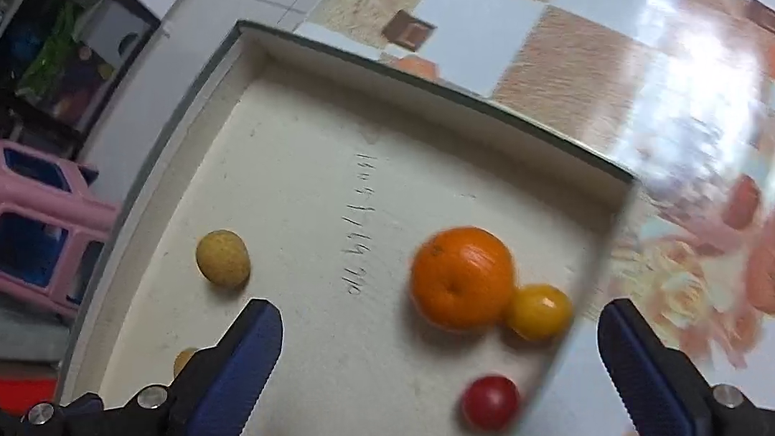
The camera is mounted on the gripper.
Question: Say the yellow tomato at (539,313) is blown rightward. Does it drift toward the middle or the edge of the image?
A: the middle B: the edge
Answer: B: the edge

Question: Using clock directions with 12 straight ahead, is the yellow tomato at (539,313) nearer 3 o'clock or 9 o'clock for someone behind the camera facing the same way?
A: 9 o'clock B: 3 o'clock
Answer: B: 3 o'clock

